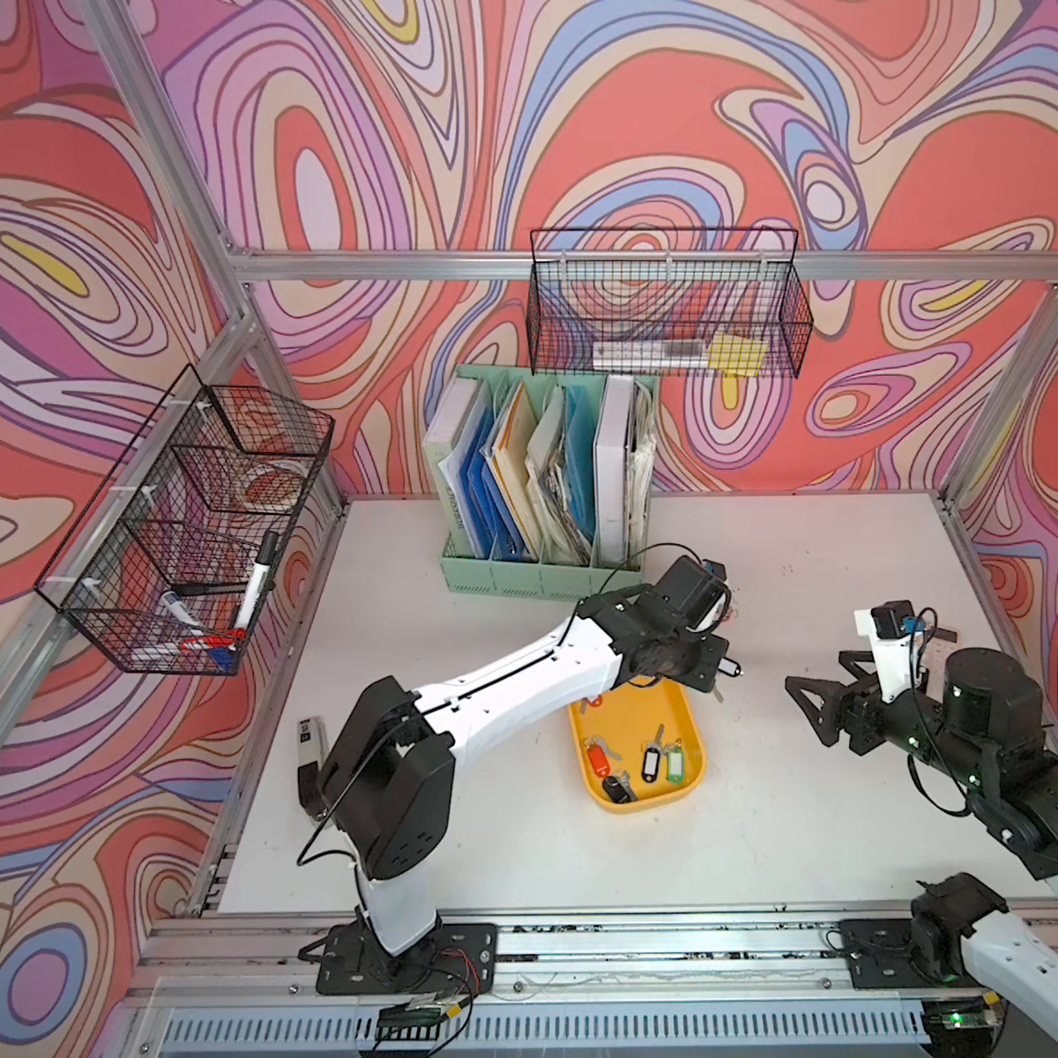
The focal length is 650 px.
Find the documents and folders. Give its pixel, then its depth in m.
(531, 473), 0.944 m
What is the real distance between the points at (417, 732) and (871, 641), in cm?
42.0
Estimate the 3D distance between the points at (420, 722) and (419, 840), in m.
0.086
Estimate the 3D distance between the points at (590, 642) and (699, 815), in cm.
41.6
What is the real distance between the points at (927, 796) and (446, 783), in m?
0.455
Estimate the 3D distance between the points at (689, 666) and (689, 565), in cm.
14.2
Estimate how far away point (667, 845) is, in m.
0.834
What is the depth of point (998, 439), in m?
1.132
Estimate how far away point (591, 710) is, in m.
0.951
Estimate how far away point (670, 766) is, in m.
0.894
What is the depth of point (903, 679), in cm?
62.3
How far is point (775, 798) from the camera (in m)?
0.870
